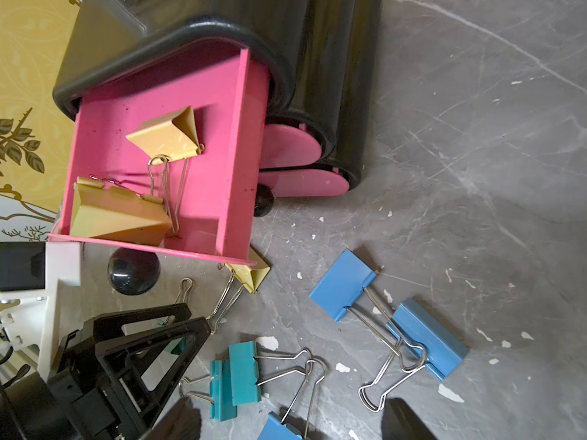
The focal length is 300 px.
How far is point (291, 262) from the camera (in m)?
0.297
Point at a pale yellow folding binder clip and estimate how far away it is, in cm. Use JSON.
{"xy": [167, 135], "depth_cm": 18.2}
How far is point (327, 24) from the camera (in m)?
0.190
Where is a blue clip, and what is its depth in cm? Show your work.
Position in the image: (347, 277)
Edges: (323, 308), (362, 261)
Size in pixels = sqrt((362 - 323)^2 + (308 - 261)^2) = 61 px
True size: about 5.0 cm
Distance from the camera = focal length * true size / size in pixels = 300 * 5.0 / 61 = 24.6 cm
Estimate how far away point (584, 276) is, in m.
0.189
